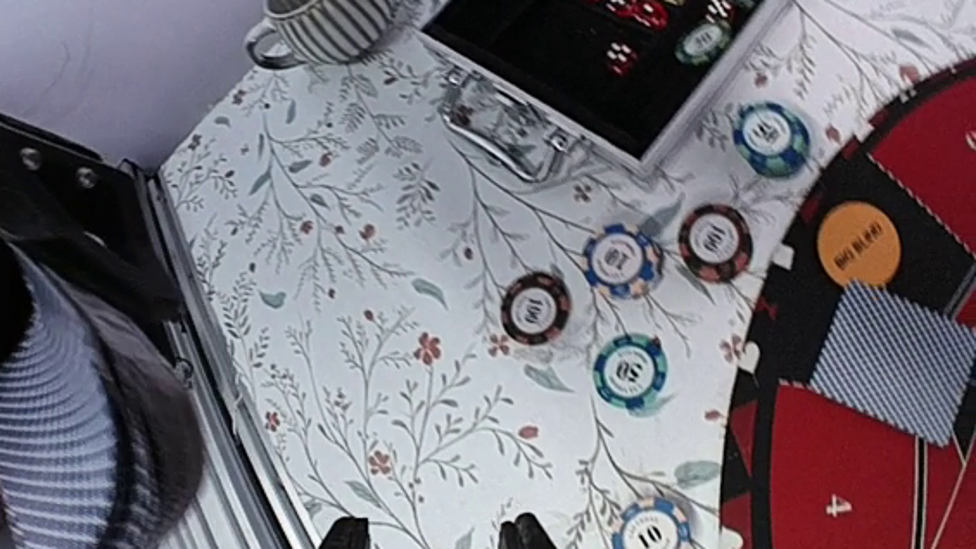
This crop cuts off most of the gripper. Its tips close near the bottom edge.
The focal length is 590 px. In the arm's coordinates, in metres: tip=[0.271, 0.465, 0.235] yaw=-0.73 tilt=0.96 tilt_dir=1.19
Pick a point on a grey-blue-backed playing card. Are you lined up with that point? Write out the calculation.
Grey-blue-backed playing card: pixel (897, 361)
Where the gripper would land if it went straight down: (624, 497)
Gap right in the picture ≈ 0.153 m
Gap up in the picture ≈ 0.042 m
Picture right, in the arm's axes = (cos(yaw), sin(yaw)) = (cos(-0.73), sin(-0.73)) = (0.745, -0.667)
Picture up, in the arm's axes = (-sin(yaw), cos(yaw)) = (0.667, 0.745)
Move = gap right × picture right + gap up × picture up = 0.153 × (0.745, -0.667) + 0.042 × (0.667, 0.745) = (0.142, -0.071) m
New position = tip + move = (0.271, 0.465) + (0.142, -0.071) = (0.413, 0.394) m
Length of the move = √(0.142² + (-0.071)²) = 0.159 m
Lined up (within 0.02 m)? 0.159 ≥ 0.02, so no
